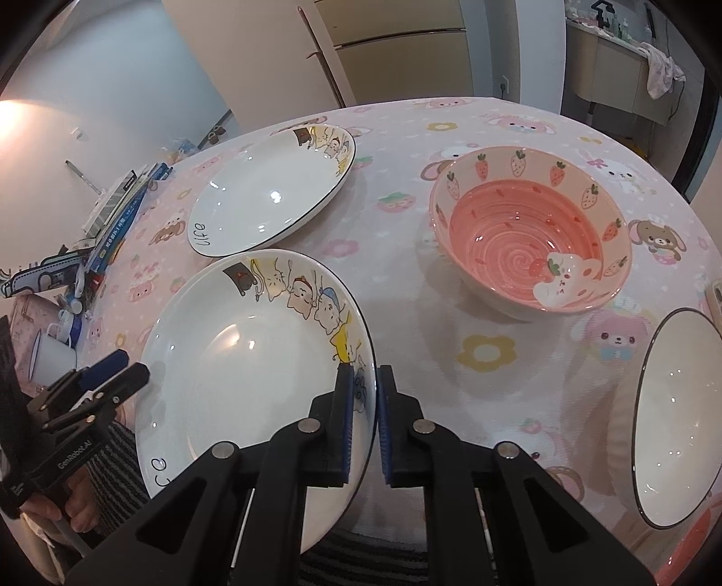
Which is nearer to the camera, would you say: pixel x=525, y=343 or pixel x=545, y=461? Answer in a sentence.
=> That's pixel x=545, y=461.
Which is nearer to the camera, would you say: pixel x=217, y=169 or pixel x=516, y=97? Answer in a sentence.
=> That's pixel x=217, y=169.
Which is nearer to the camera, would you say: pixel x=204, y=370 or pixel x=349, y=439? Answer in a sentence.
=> That's pixel x=349, y=439.
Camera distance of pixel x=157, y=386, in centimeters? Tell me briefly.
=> Approximately 17.3 centimeters.
